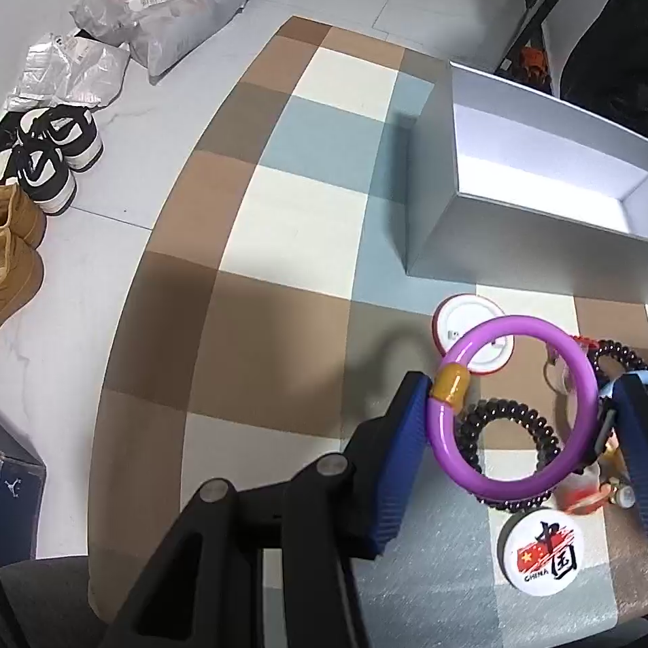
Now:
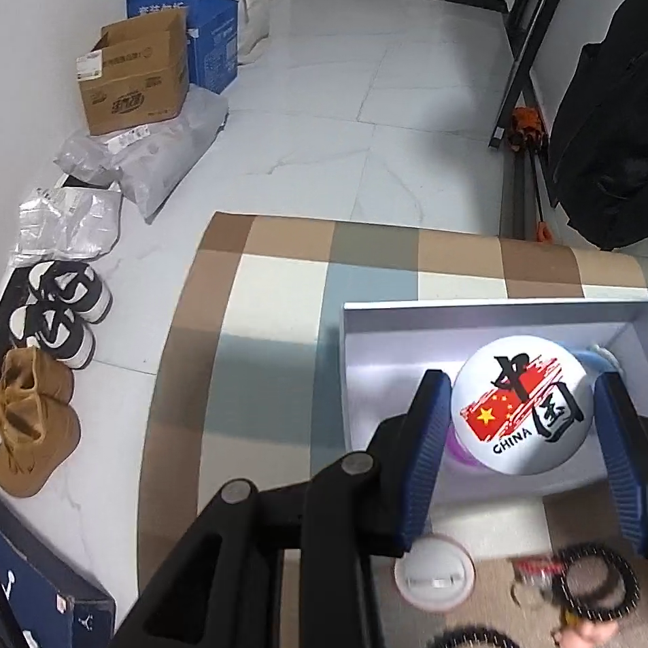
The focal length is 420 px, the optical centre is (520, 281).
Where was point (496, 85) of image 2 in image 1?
[506, 24]
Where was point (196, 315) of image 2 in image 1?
[267, 78]
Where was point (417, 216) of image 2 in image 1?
hidden
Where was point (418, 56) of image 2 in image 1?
out of view
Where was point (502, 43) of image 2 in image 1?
out of view
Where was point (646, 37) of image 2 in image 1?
out of view
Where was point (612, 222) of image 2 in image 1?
hidden
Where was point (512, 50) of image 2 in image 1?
out of view
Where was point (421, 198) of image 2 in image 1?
hidden
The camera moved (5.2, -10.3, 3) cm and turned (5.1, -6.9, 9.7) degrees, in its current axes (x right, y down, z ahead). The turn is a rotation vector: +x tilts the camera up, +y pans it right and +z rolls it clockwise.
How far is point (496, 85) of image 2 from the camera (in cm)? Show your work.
In image 1: (506, 24)
Lens distortion: too large to triangulate
Depth ≈ 142.1 cm
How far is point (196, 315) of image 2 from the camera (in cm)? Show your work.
In image 1: (267, 78)
Lens distortion: too large to triangulate
Depth ≈ 20.4 cm
